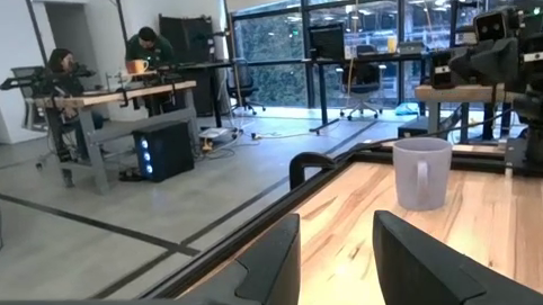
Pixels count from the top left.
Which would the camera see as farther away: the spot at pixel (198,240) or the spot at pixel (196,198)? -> the spot at pixel (196,198)
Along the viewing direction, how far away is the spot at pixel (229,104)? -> about 17.7 ft
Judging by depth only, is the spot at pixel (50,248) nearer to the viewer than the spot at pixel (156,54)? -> yes
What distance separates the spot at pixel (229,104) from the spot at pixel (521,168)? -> about 16.2 ft
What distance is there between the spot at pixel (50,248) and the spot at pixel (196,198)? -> about 3.4 ft
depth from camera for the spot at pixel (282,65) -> about 18.0 ft
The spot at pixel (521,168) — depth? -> about 2.0 ft
